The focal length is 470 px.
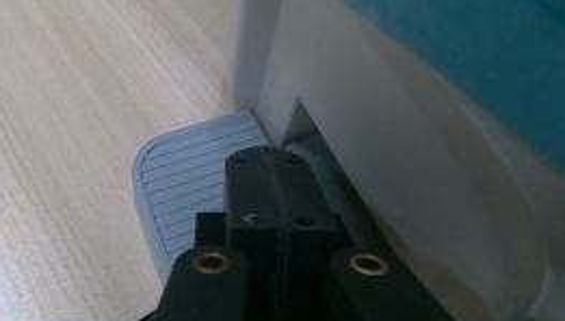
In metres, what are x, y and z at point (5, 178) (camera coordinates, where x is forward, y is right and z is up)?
(0.115, -0.073, -0.005)

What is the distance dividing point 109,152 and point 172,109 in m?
0.02

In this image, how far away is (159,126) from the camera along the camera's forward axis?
0.441 ft

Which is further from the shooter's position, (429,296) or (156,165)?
(156,165)

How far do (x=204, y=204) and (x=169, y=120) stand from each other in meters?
0.04

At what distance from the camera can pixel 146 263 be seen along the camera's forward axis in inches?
4.44

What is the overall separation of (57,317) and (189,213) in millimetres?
38

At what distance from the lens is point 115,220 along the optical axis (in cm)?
11.7

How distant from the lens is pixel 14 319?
0.10 metres

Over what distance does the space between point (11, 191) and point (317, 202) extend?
3.23 inches

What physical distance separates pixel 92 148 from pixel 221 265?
74 mm

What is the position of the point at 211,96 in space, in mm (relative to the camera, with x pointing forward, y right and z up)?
(145, -22, 20)

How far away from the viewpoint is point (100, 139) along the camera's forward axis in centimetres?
12.8

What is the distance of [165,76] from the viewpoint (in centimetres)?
14.5

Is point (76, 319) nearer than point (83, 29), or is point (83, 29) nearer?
point (76, 319)

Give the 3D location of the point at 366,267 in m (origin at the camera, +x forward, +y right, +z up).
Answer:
(0.073, 0.012, -0.016)

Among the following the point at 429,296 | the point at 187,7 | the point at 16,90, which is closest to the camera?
the point at 429,296

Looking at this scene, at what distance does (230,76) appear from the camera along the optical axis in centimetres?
14.4

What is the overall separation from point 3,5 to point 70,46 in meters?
0.03

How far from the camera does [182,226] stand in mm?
101

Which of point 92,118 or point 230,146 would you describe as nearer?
point 230,146

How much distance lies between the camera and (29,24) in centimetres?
14.3

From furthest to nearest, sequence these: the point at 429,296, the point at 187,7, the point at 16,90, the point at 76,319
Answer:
the point at 187,7
the point at 16,90
the point at 76,319
the point at 429,296
